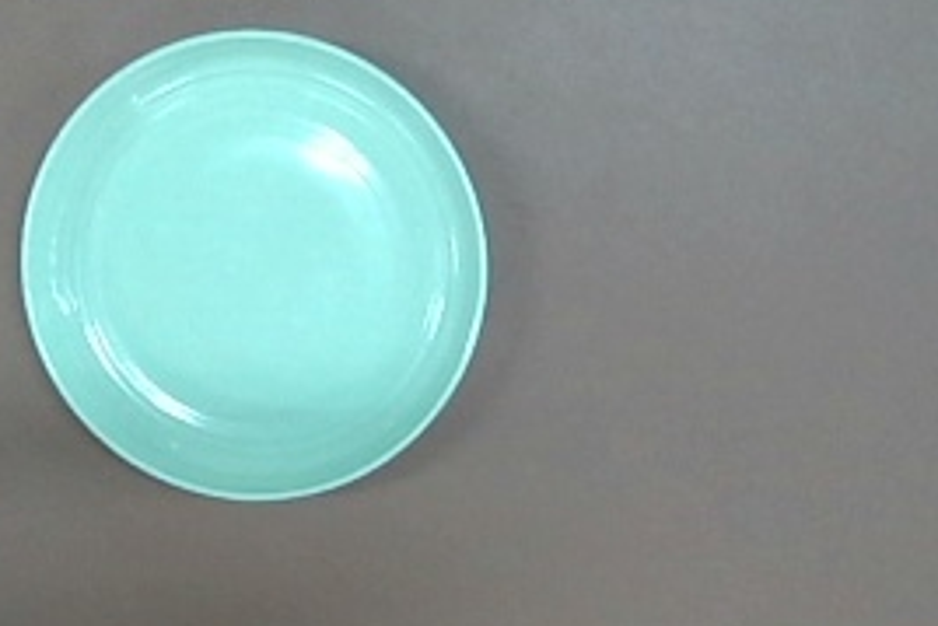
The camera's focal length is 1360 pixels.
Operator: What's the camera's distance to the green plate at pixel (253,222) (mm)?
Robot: 591 mm
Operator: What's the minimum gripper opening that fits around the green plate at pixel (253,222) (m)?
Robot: 0.197 m
